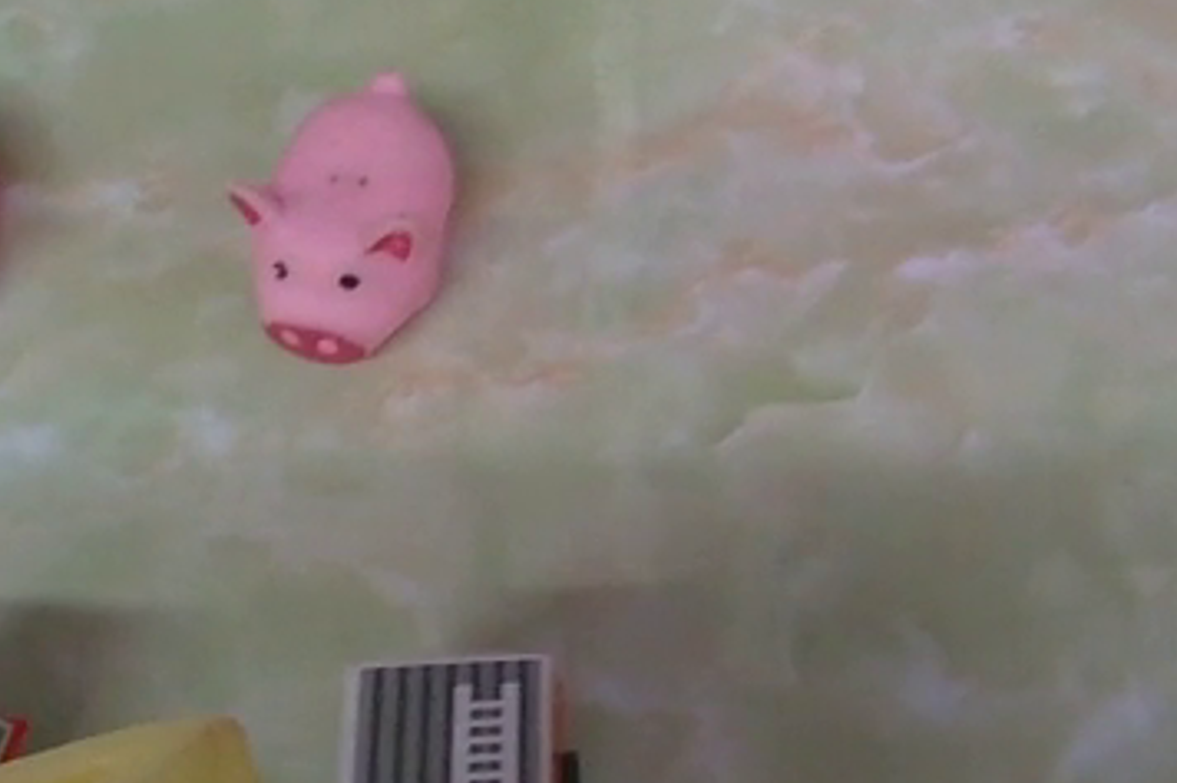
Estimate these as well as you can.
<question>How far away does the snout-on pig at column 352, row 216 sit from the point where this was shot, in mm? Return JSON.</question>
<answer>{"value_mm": 213}</answer>
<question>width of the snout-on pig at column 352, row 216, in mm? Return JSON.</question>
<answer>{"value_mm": 42}</answer>
